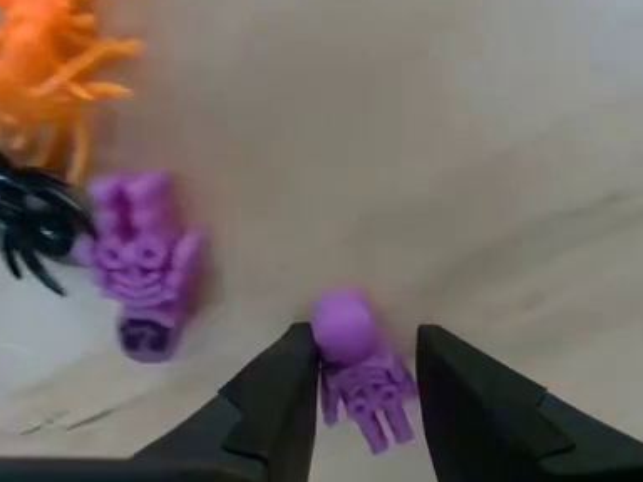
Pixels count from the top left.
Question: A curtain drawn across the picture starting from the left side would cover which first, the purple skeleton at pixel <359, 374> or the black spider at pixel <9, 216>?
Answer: the black spider

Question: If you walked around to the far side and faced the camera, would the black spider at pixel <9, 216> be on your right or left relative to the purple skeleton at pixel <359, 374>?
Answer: right

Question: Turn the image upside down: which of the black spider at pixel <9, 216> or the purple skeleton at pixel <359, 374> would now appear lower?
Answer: the black spider

